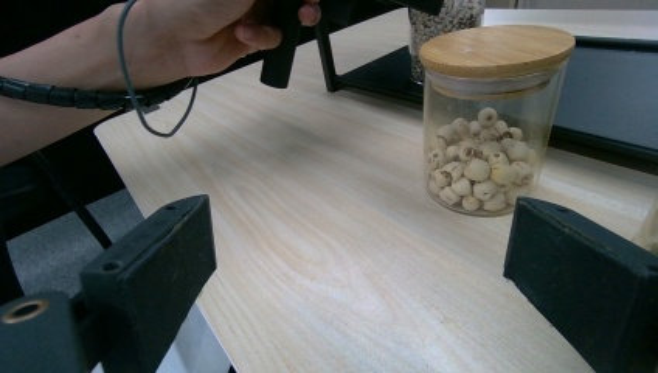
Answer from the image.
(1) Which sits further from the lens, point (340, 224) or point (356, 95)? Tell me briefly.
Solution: It would be point (356, 95).
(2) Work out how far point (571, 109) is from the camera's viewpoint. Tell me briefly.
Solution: 23.7 cm, roughly.
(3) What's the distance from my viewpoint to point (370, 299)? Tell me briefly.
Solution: Somewhere near 14.7 cm.
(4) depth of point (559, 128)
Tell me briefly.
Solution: That's 20.5 cm.
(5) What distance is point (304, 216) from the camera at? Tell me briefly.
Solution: Around 19.6 cm.
